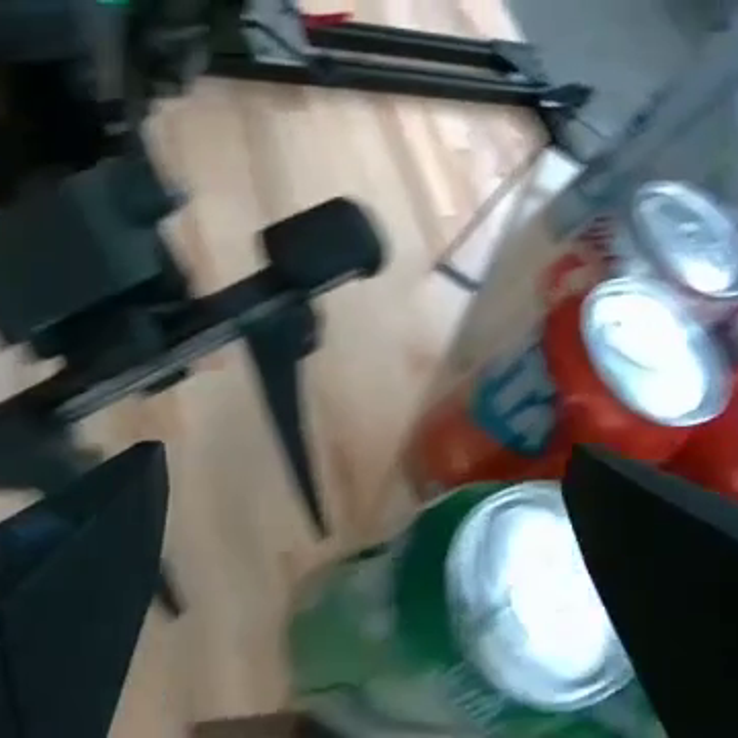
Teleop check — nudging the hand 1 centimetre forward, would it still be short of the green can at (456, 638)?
yes
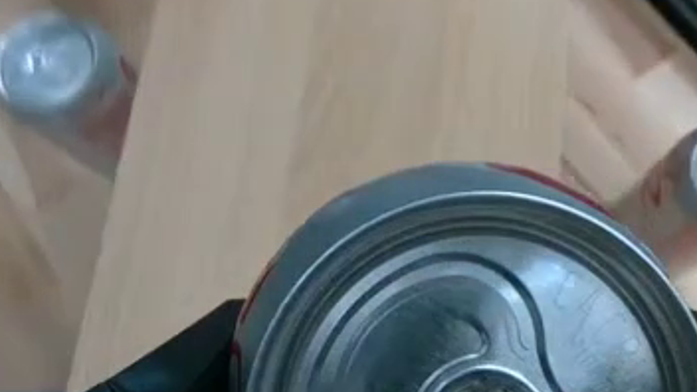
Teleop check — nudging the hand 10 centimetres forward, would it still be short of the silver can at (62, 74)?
yes
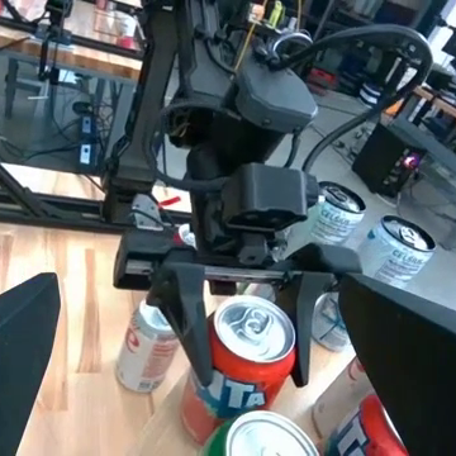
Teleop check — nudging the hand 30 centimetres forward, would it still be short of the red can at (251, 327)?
no
